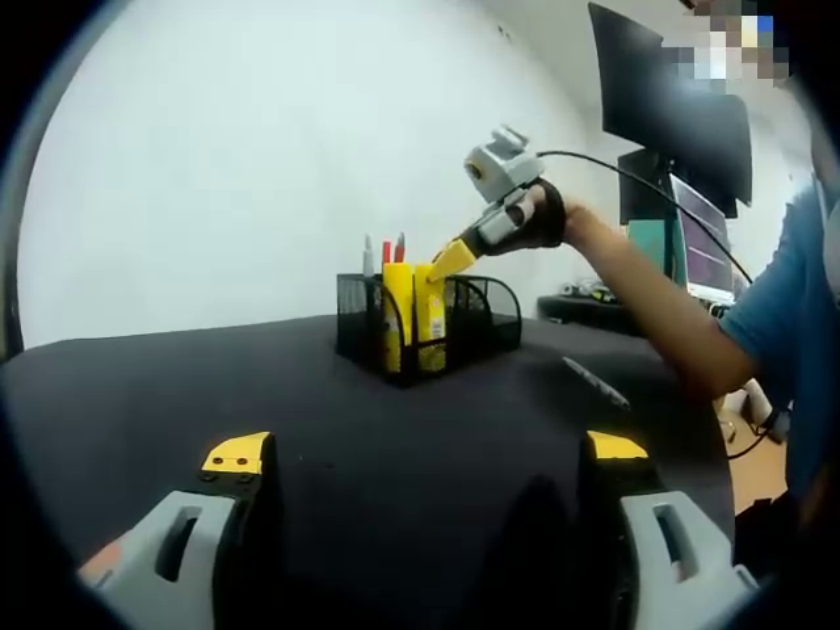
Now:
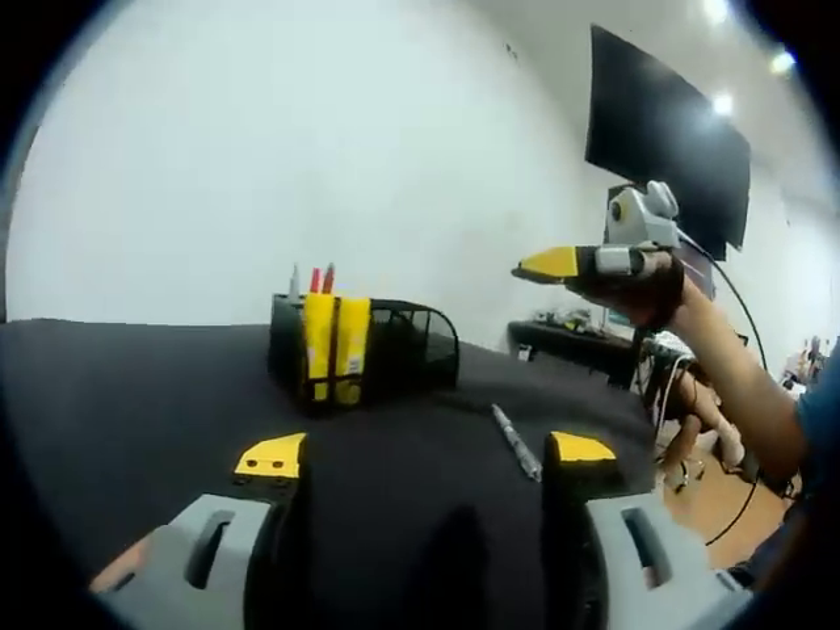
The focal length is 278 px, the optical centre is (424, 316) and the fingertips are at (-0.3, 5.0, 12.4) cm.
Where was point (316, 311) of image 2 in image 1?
[393, 280]
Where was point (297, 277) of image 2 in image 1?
[370, 249]
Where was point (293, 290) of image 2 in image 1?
[366, 263]
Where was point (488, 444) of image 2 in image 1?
[569, 393]
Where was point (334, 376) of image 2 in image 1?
[417, 343]
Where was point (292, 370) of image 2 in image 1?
[372, 344]
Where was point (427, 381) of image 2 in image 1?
[495, 345]
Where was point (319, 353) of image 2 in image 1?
[401, 322]
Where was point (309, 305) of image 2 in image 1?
[385, 274]
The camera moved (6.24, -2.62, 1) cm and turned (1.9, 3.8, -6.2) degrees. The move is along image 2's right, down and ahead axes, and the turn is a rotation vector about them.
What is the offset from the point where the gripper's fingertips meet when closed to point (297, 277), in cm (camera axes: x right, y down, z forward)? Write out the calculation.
Match in image 1: (370, 249)
Lens distortion: too large to triangulate
Estimated depth ≈ 26.8 cm
Right of the camera ≈ -13.4 cm
Down from the camera ≈ -4.1 cm
From the fingertips = (right, down, depth) - fingertips = (-13.4, -4.1, 26.8) - (-0.3, 5.0, 12.4) = (-13.1, -9.1, 14.4) cm
Is that point where the fingertips would close? no
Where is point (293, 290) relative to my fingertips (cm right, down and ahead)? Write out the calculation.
Match in image 1: (366, 263)
Lens distortion: too large to triangulate
Estimated depth ≈ 26.8 cm
Right of the camera ≈ -13.8 cm
Down from the camera ≈ -2.7 cm
From the fingertips = (right, down, depth) - fingertips = (-13.8, -2.7, 26.8) - (-0.3, 5.0, 12.4) = (-13.5, -7.7, 14.4) cm
Is that point where the fingertips would close? no
